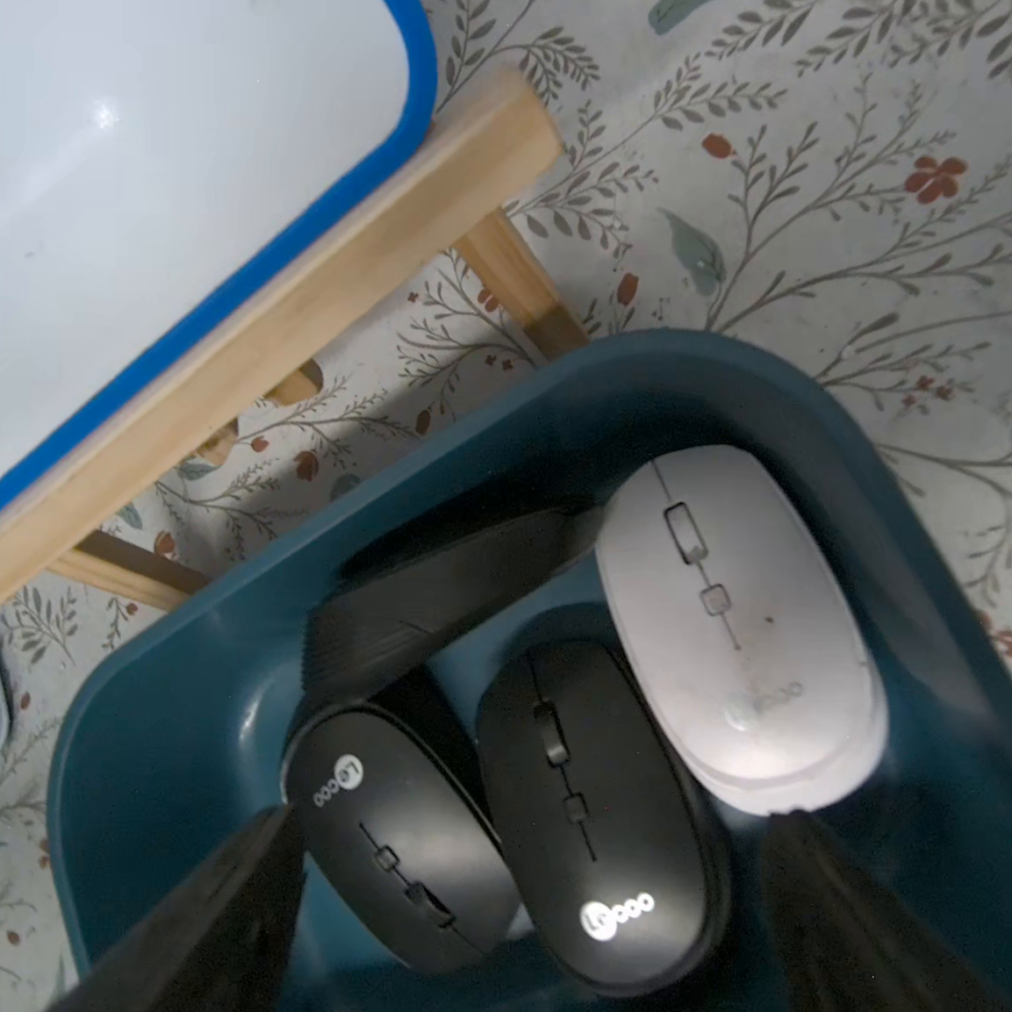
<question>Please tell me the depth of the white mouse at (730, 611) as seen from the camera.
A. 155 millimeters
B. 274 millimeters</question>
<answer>A</answer>
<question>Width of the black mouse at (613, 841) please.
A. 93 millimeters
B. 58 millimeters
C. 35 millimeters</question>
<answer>B</answer>
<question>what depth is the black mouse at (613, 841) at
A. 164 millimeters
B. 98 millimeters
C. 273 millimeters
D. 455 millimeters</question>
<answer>A</answer>
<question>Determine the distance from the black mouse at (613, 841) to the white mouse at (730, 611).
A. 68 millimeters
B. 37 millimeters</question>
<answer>A</answer>
